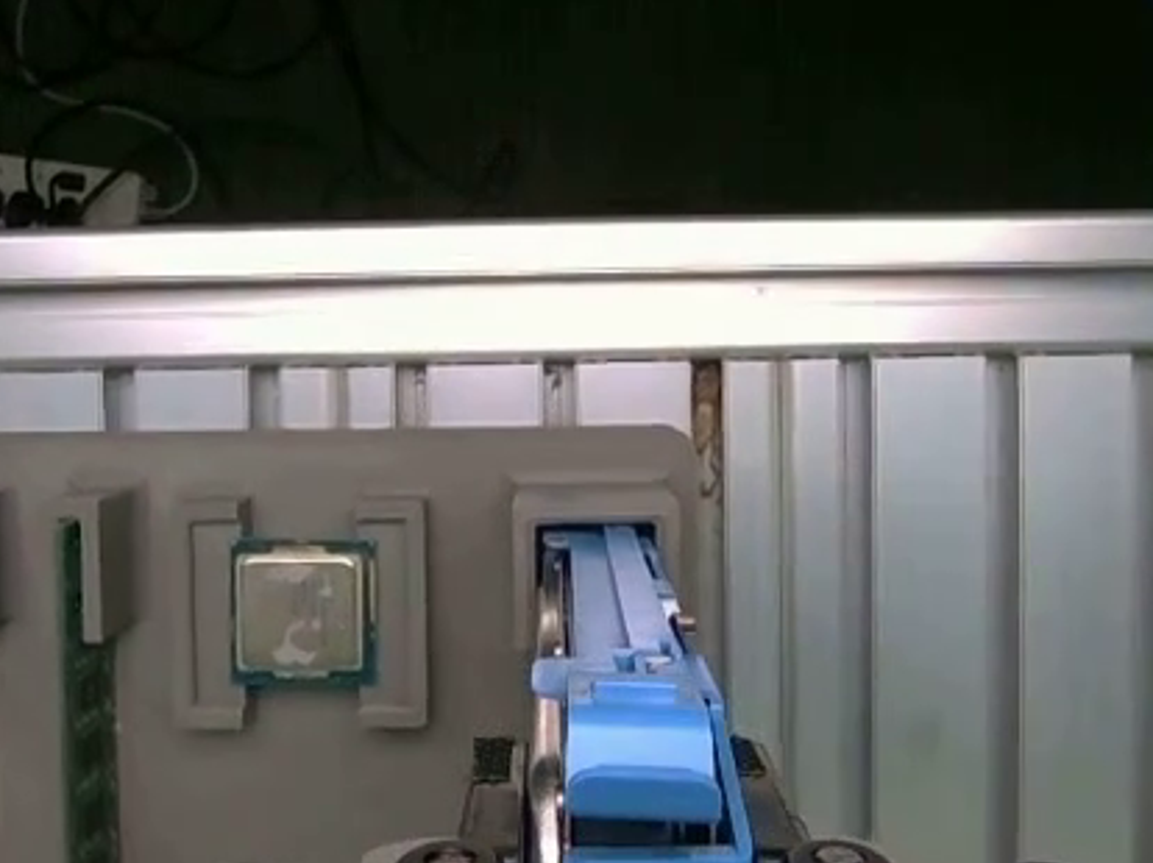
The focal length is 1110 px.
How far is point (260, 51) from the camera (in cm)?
112.1
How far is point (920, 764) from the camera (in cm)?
30.0
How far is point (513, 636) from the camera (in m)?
0.289
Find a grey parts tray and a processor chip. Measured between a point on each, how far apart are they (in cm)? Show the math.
Grey parts tray: pixel (126, 772), depth ≈ 29.1 cm
Processor chip: pixel (299, 591), depth ≈ 27.8 cm
Difference in the image plane ≈ 7.1 cm
Depth difference = 29.1 - 27.8 = 1.3 cm
Distance = sqrt(difference in the image plane^2 + depth difference^2) = sqrt(7.1^2 + 1.3^2) = 7.2 cm
